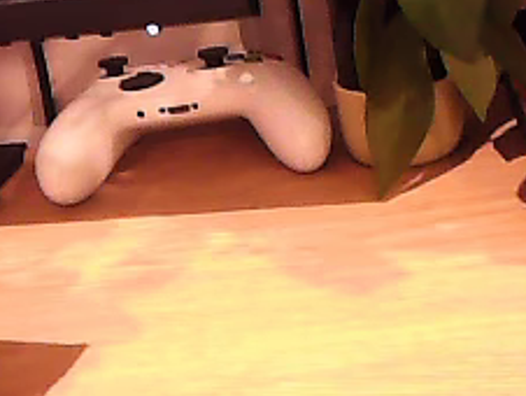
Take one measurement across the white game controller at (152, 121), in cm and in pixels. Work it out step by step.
Physical size ≈ 15.1 cm
Endpoints: (40, 137), (319, 99)
Apparent size = √((319 - 40)² + (137 - 99)²) = 282 px
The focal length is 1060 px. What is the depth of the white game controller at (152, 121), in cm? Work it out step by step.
Depth = focal length × physical size / apparent size = 1060 × 15.1 / 282 = 56.8 cm
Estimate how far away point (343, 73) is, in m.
0.543
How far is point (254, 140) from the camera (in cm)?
61.0
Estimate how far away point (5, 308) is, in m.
0.480
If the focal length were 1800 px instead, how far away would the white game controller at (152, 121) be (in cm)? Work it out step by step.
Depth = focal length × physical size / apparent size = 1800 × 15.1 / 282 = 96.4 cm
